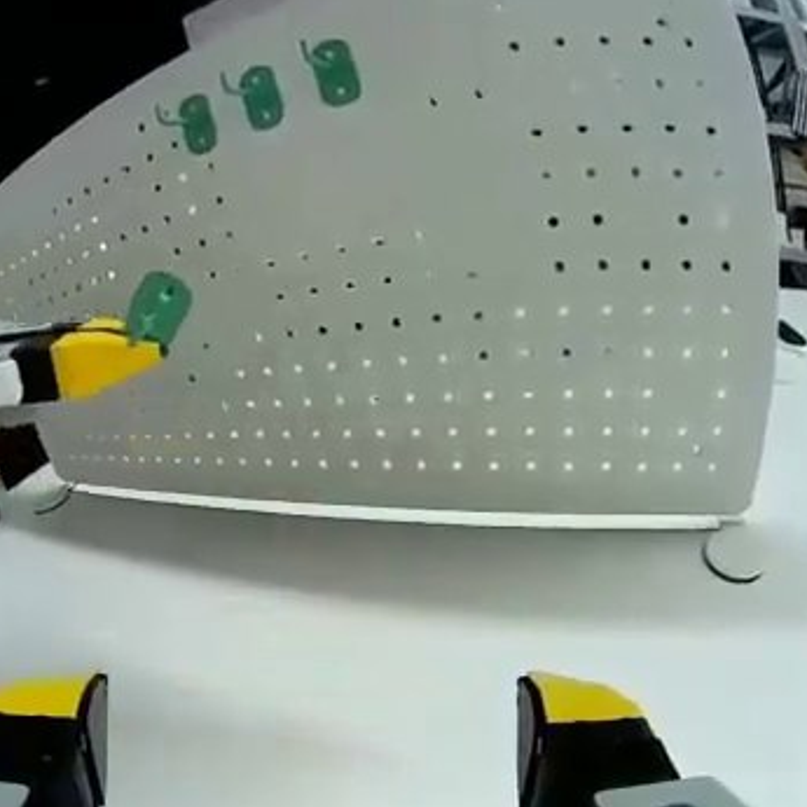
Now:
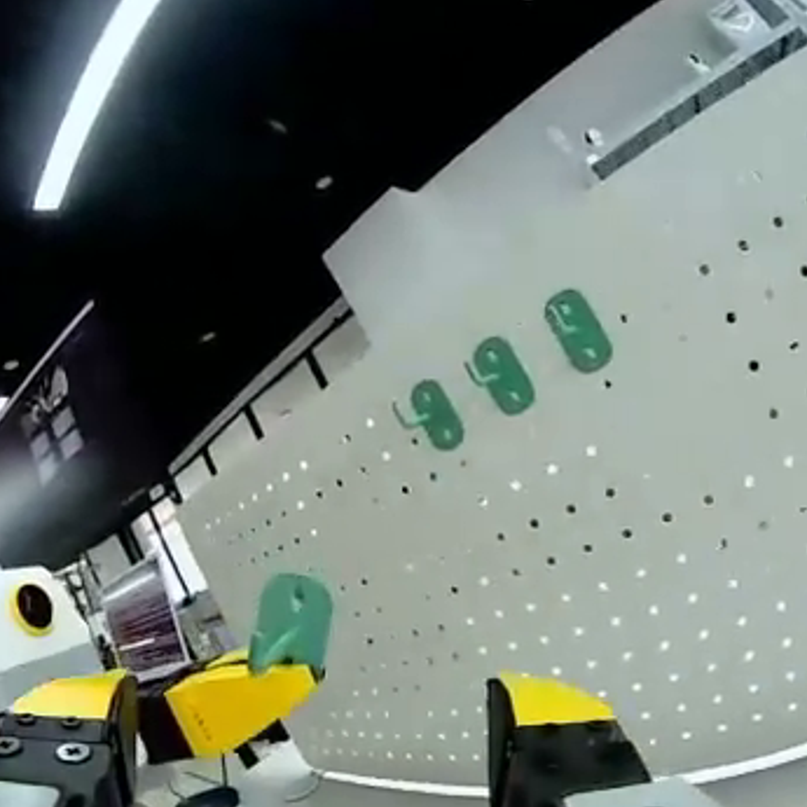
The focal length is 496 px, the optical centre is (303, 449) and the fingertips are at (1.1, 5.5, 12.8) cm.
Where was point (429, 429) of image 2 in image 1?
[187, 132]
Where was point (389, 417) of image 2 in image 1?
[154, 117]
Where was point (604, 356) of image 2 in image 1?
[353, 96]
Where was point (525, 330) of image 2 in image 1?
[289, 63]
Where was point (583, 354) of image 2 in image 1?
[334, 91]
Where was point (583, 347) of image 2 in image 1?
[336, 85]
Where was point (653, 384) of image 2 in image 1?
[413, 141]
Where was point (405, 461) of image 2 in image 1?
[163, 161]
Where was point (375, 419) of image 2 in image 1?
[145, 123]
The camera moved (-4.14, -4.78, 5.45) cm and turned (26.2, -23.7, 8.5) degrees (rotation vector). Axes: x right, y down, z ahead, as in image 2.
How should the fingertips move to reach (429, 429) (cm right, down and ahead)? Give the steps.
Match in image 1: (187, 132)
Lens distortion: too large to triangulate
Depth ≈ 30.6 cm
Right of the camera = (x - centre x) * depth / focal length = (429 - 303) * 30.6 / 496 = 7.8 cm
Down from the camera = (y - centre y) * depth / focal length = (429 - 449) * 30.6 / 496 = -1.2 cm
From the fingertips = (right, down, depth) - fingertips = (7.8, -1.2, 30.6) - (1.1, 5.5, 12.8) = (6.7, -6.7, 17.8) cm
Would the fingertips close on that exact spot? no
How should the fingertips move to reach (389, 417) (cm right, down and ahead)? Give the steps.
Match in image 1: (154, 117)
Lens distortion: too large to triangulate
Depth ≈ 32.5 cm
Right of the camera = (x - centre x) * depth / focal length = (389 - 303) * 32.5 / 496 = 5.6 cm
Down from the camera = (y - centre y) * depth / focal length = (417 - 449) * 32.5 / 496 = -2.1 cm
From the fingertips = (right, down, depth) - fingertips = (5.6, -2.1, 32.5) - (1.1, 5.5, 12.8) = (4.5, -7.6, 19.7) cm
Would the fingertips close on that exact spot? no
